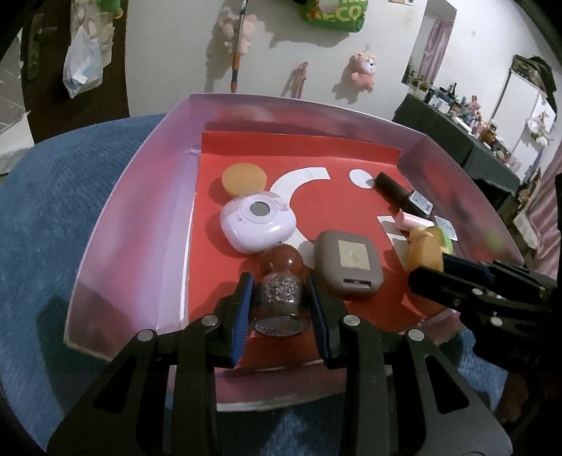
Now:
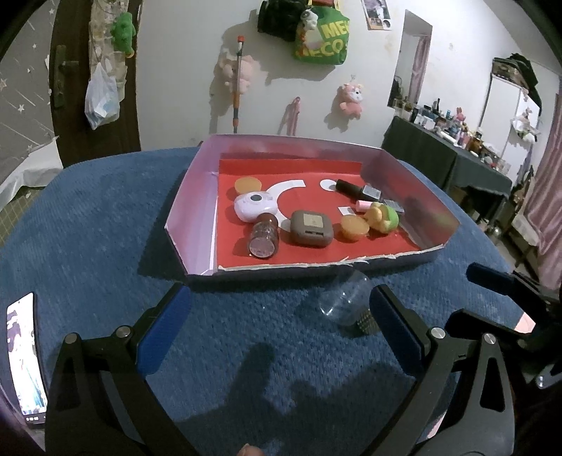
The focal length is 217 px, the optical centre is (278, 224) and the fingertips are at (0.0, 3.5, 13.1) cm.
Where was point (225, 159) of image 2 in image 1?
[211, 131]
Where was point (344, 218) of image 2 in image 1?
[391, 245]
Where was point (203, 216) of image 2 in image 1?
[170, 231]
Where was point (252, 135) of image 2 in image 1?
[253, 96]
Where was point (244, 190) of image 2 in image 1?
[239, 188]
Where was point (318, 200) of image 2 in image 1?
[348, 203]
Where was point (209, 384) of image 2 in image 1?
out of view
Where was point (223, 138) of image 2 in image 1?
[209, 99]
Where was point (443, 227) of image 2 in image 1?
[494, 249]
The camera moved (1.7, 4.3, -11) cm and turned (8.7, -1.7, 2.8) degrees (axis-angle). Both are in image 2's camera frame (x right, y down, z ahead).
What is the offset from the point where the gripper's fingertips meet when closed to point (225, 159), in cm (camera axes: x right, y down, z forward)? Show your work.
Match in image 1: (211, 131)
Lens distortion: too large to triangulate
Estimated depth: about 32.8 cm
Right of the camera: about -8.5 cm
Down from the camera: about -10.4 cm
Offset = (right, down, depth) - fingertips = (-8.5, -10.4, 32.8) - (0.0, 3.5, 13.1) = (-8.5, -13.9, 19.7) cm
Between the fingers? no
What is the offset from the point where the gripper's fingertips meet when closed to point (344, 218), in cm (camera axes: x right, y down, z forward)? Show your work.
Match in image 1: (391, 245)
Lens distortion: too large to triangulate
Estimated depth: about 26.1 cm
Right of the camera: about 8.1 cm
Down from the camera: about -0.7 cm
Offset = (right, down, depth) - fingertips = (8.1, -0.7, 26.1) - (0.0, 3.5, 13.1) = (8.1, -4.2, 13.0) cm
Between the fingers? no
